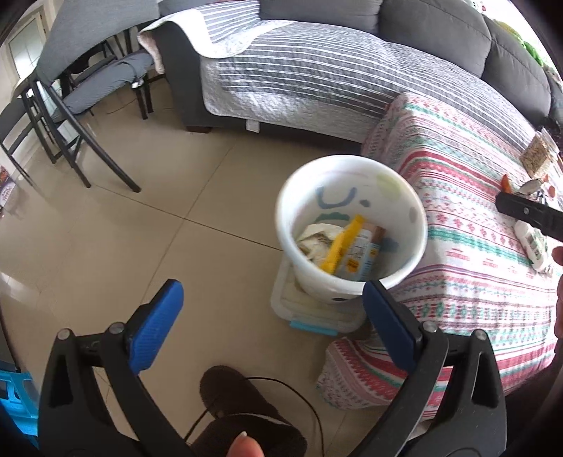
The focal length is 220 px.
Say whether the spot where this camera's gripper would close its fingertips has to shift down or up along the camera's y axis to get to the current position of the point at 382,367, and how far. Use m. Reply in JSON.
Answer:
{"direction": "down", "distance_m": 0.147}

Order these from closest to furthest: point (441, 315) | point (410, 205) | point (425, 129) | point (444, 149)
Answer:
point (441, 315) < point (410, 205) < point (444, 149) < point (425, 129)

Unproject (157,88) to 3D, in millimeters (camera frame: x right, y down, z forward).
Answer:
(-859, -993, 1219)

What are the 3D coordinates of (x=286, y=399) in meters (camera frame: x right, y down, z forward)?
(0.031, 0.401, 0.363)

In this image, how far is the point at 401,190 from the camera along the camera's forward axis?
0.249 meters

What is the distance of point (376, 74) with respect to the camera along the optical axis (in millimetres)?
393

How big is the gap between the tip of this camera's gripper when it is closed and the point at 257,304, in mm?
387

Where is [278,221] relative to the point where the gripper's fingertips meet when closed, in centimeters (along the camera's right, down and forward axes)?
(0.6, -3.4, 10.6)

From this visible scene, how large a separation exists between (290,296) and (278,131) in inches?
20.49

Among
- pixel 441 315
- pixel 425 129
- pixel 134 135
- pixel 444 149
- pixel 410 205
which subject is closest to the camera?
pixel 441 315

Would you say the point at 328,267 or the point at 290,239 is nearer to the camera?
the point at 290,239

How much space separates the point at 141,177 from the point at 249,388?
0.788 m

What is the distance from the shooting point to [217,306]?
48.1cm

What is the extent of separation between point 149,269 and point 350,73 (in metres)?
0.744

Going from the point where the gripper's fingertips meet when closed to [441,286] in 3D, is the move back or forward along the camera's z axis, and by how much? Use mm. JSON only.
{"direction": "forward", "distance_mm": 36}

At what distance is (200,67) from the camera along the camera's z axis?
1.718 ft

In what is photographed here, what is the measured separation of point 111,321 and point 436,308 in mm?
727

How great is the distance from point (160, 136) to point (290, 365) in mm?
1008

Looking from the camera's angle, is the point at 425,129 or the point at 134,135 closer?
the point at 425,129

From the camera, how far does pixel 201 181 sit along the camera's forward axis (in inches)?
26.84

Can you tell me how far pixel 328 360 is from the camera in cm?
32.3

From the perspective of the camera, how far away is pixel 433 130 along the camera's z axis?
0.971ft

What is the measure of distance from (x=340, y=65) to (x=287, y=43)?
0.157m

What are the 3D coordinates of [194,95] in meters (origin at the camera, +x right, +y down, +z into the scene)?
(-0.280, -0.448, 0.641)

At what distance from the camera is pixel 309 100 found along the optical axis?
1.731 feet

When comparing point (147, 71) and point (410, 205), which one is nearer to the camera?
point (410, 205)

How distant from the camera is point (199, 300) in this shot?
0.488 m
